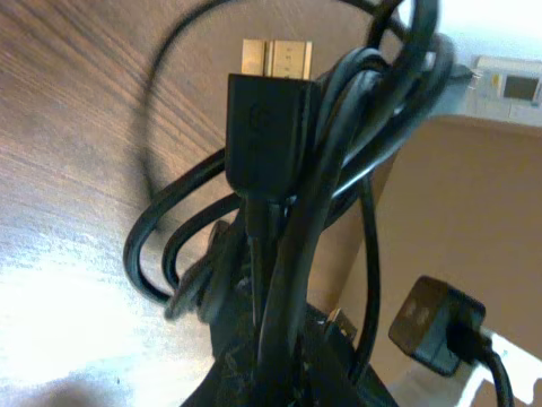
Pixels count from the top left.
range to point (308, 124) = 2.9 inches
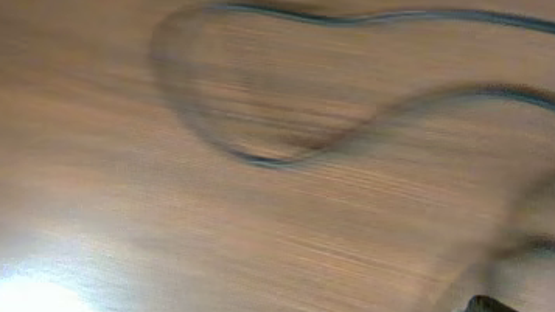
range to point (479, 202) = 12.2 inches
